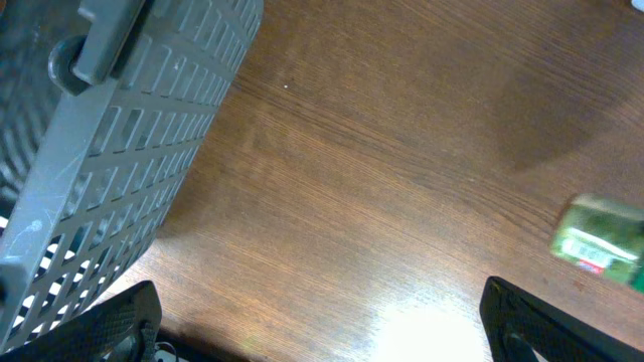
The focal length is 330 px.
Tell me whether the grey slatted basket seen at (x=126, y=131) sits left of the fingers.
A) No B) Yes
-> B
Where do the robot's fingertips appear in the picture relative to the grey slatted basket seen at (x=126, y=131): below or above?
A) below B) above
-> A
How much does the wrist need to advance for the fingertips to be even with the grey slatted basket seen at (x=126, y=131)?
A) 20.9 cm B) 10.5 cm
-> B
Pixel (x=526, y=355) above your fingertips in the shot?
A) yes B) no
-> B
